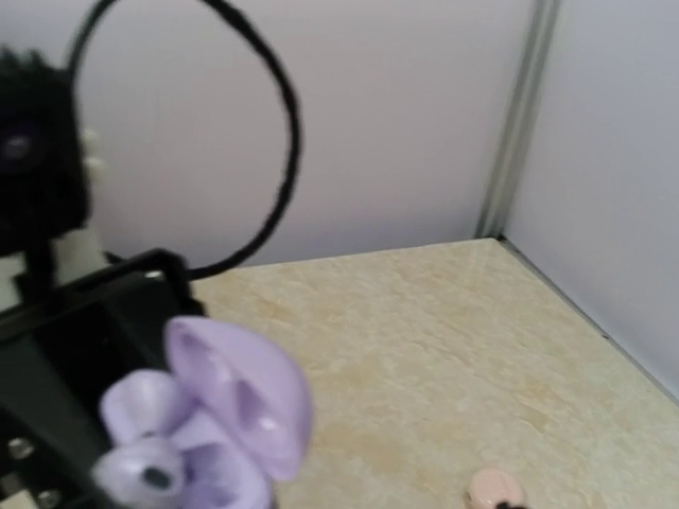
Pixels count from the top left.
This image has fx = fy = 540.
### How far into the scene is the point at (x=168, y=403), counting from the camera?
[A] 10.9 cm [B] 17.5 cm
[A]

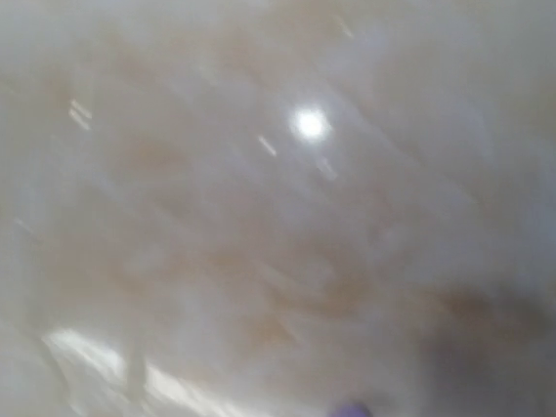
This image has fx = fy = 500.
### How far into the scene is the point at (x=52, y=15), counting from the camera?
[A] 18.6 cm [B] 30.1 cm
[A]

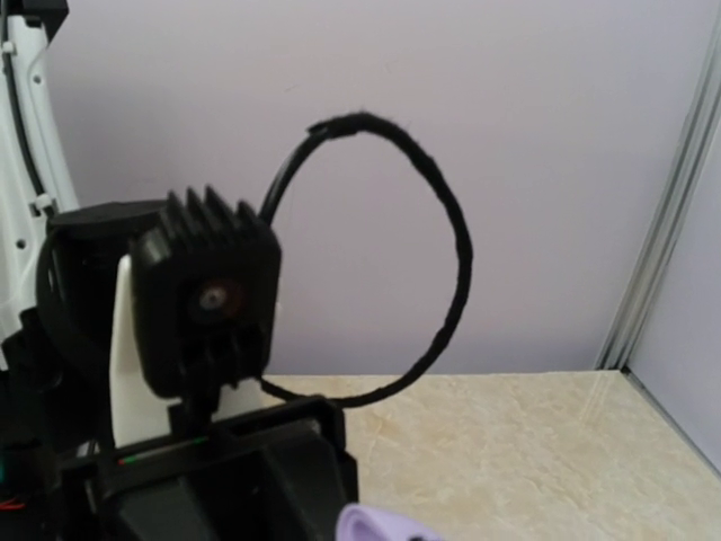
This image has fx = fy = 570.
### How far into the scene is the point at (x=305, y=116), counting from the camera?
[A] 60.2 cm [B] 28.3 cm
[A]

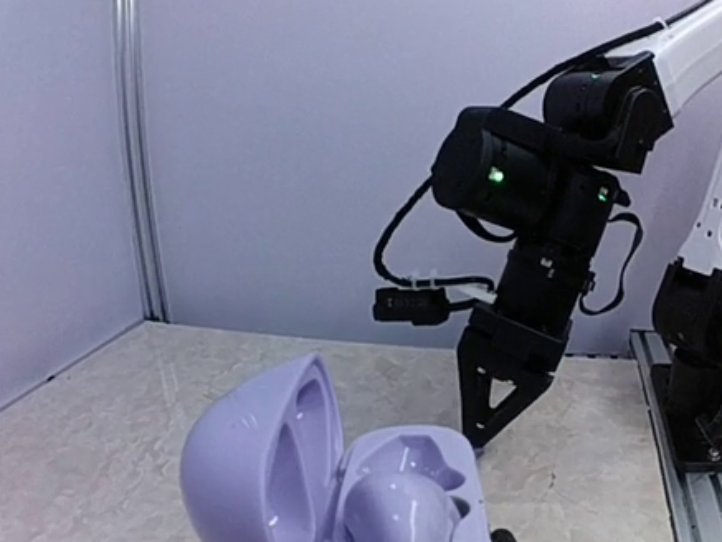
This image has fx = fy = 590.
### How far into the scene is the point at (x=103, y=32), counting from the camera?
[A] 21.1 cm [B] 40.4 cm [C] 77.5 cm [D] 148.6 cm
[C]

